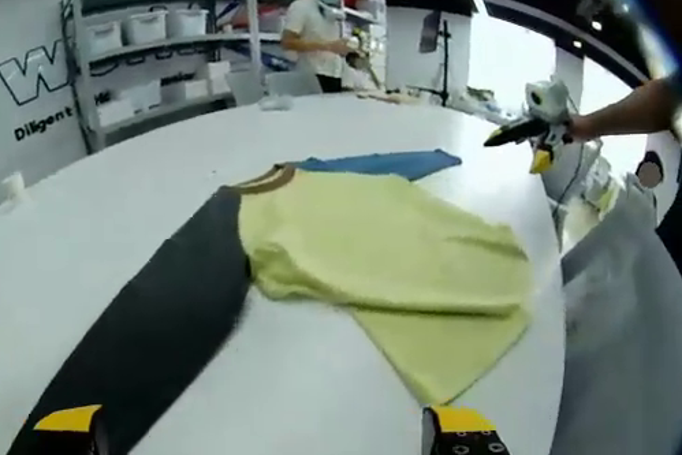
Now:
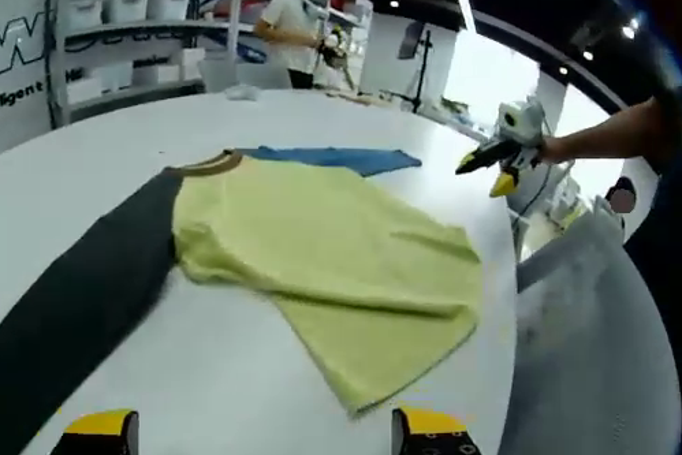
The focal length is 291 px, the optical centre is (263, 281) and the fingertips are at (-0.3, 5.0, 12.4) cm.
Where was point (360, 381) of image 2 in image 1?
[433, 383]
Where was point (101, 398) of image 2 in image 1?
[188, 418]
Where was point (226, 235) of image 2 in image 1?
[298, 253]
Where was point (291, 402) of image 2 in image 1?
[374, 408]
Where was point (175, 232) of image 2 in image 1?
[249, 253]
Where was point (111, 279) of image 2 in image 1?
[189, 302]
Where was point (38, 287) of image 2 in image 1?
[112, 312]
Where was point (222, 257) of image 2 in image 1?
[297, 274]
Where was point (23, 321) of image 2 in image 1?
[100, 346]
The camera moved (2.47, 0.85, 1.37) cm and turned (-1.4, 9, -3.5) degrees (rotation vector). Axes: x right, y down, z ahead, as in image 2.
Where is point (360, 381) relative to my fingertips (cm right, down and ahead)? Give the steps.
In image 1: (433, 383)
Lens distortion: too large to triangulate
Depth ≈ 18.3 cm
Right of the camera ≈ 6.7 cm
Down from the camera ≈ 6.9 cm
Offset = (right, down, depth) - fingertips = (6.7, 6.9, 18.3) - (-0.3, 5.0, 12.4) = (7.0, 1.9, 5.9) cm
Between the fingers? no
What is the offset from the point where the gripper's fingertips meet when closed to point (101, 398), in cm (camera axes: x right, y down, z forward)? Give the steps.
In image 1: (188, 418)
Lens distortion: too large to triangulate
Depth ≈ 15.8 cm
Right of the camera ≈ -10.6 cm
Down from the camera ≈ 7.7 cm
Offset = (right, down, depth) - fingertips = (-10.6, 7.7, 15.8) - (-0.3, 5.0, 12.4) = (-10.3, 2.7, 3.4) cm
Between the fingers? no
